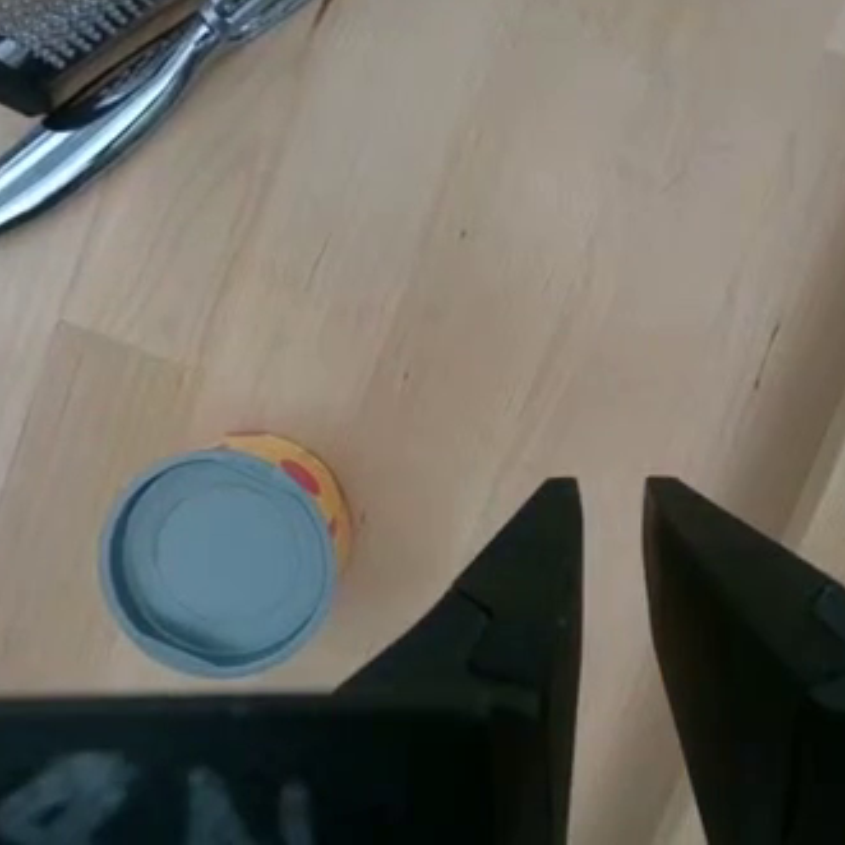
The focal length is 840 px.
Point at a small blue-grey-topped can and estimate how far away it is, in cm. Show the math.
Position in the image: (215, 547)
Endpoints: (137, 480), (301, 644)
Size in the image = √((301 - 137)² + (644 - 480)²) = 232 px
Physical size ≈ 6.3 cm
Distance = focal length × physical size / size in the image = 840 × 6.3 / 232 = 22.8 cm
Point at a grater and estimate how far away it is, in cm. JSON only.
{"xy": [72, 16], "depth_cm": 20.9}
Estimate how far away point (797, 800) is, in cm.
6.0
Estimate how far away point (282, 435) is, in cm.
25.7
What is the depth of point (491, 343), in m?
0.258
